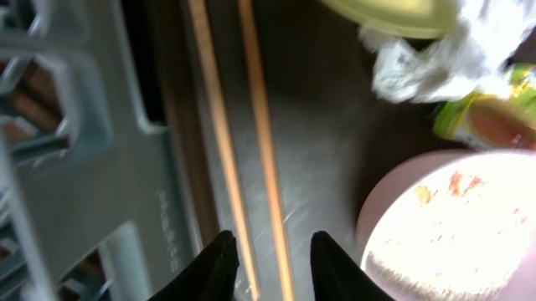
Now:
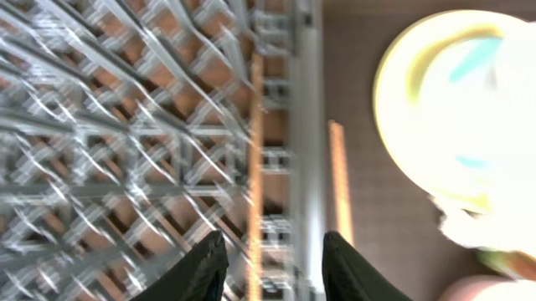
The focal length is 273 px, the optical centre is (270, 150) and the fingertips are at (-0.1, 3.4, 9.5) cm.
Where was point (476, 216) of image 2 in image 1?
[425, 49]
